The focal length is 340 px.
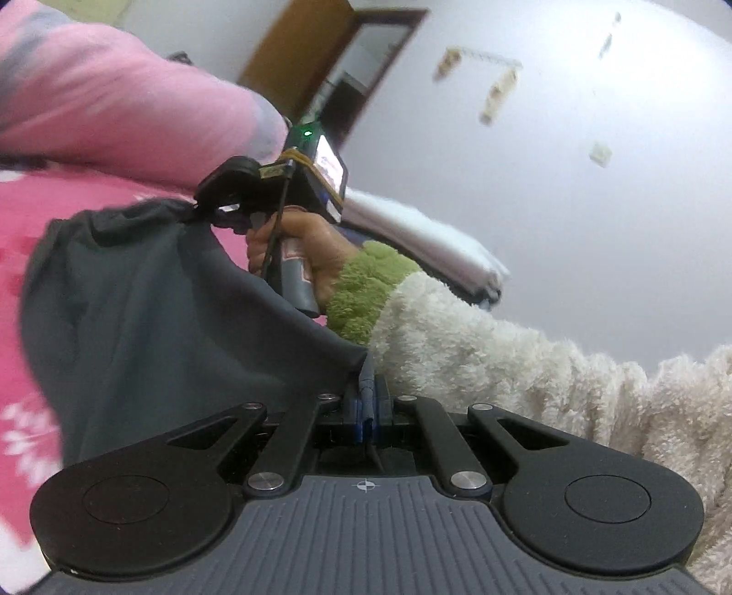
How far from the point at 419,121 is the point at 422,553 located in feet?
6.696

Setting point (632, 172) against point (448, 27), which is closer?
point (632, 172)

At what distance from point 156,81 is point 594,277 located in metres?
1.527

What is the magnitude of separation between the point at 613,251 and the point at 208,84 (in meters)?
1.471

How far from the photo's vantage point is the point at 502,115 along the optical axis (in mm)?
1449

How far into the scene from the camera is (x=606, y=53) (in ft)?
3.560

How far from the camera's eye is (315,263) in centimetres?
27.3

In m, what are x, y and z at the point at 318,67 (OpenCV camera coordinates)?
(-0.371, -1.740, 2.101)

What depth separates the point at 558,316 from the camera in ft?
4.175

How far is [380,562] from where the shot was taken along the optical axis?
0.134 feet

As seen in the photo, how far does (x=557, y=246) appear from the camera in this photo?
4.218 feet

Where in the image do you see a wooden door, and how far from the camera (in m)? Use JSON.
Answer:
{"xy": [298, 51], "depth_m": 1.834}

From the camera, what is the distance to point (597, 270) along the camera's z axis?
1.178m

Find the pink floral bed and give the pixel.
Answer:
[18, 215]

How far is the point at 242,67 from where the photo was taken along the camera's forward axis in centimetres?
182.9

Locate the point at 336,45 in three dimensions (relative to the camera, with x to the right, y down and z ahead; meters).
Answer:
(-0.241, -1.931, 2.046)

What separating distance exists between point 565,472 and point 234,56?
2.555 metres

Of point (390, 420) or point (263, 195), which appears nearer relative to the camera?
point (390, 420)

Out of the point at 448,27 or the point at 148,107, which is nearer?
the point at 148,107

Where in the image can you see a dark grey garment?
[137, 311]
